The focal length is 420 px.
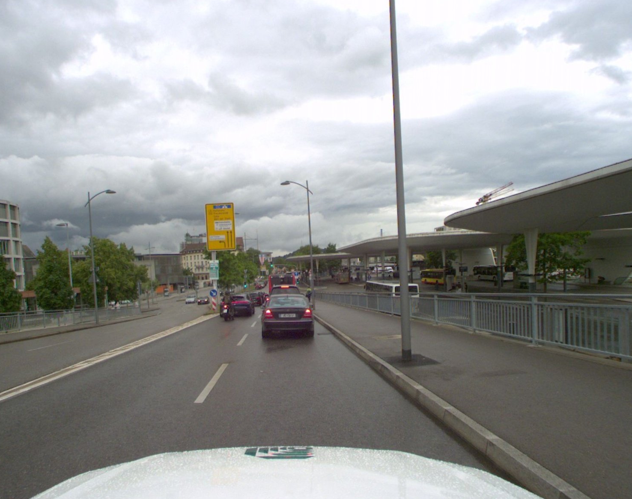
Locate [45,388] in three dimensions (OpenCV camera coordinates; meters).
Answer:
(-4.40, 2.22, 6.13)

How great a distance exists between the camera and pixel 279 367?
785 cm

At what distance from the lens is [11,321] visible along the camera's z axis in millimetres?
20186

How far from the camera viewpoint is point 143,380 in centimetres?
664

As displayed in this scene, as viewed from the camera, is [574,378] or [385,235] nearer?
[574,378]

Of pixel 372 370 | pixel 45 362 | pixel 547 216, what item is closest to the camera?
pixel 372 370

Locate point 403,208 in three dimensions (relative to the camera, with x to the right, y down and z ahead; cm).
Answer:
(152, -71, 781)

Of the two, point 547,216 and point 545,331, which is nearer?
point 545,331

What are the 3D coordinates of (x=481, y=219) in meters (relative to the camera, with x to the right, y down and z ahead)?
(8.69, -1.47, 23.62)

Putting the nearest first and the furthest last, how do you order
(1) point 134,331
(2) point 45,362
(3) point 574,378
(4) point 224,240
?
1. (3) point 574,378
2. (2) point 45,362
3. (1) point 134,331
4. (4) point 224,240

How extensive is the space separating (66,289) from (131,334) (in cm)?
1321

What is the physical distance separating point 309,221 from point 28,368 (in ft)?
69.0

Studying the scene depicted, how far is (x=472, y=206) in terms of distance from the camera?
2246 cm

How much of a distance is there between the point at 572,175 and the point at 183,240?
25326 mm

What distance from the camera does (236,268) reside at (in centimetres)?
5207

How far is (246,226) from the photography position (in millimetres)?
33151

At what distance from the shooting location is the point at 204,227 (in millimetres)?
32493

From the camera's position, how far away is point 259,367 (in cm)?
784

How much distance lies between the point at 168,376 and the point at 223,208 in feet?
88.1

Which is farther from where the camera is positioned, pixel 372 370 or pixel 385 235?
pixel 385 235

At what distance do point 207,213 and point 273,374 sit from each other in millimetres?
27044

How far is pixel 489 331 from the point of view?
1000cm

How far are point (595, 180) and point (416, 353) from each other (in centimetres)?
989
